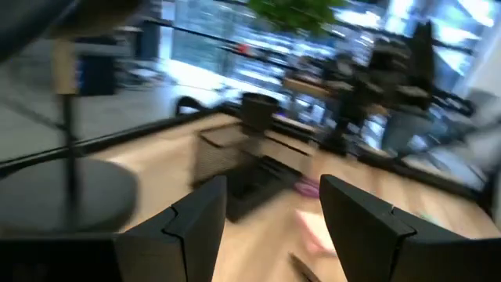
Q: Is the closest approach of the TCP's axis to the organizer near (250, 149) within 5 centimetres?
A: no
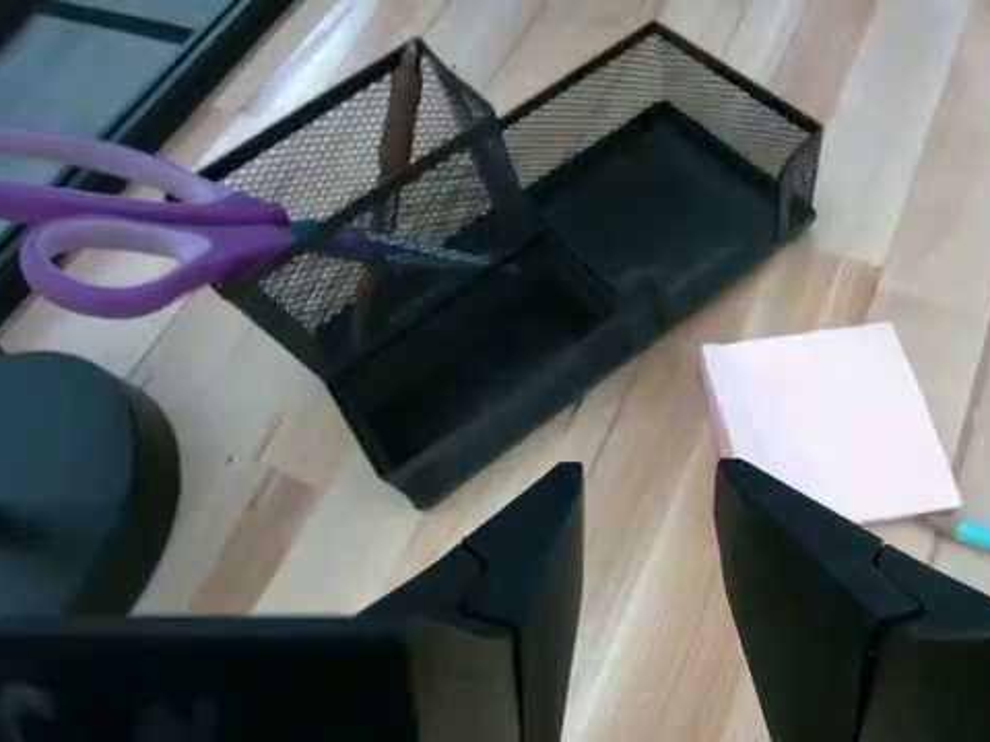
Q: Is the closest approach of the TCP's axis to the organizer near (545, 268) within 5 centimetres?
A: yes
